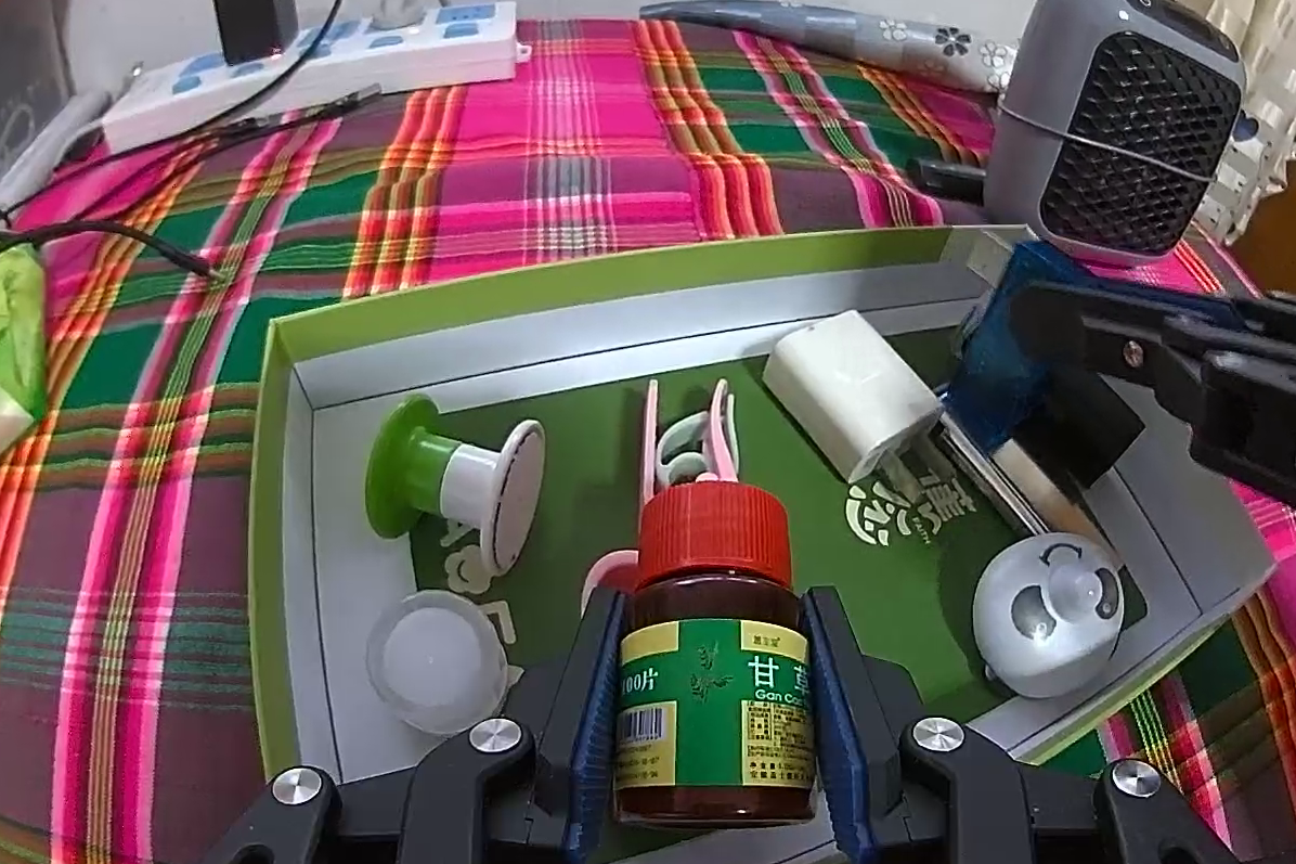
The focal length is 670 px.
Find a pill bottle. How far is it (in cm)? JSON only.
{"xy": [712, 733], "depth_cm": 8.6}
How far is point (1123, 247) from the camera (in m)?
0.26
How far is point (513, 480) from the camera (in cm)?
12.9
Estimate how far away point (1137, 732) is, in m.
0.14
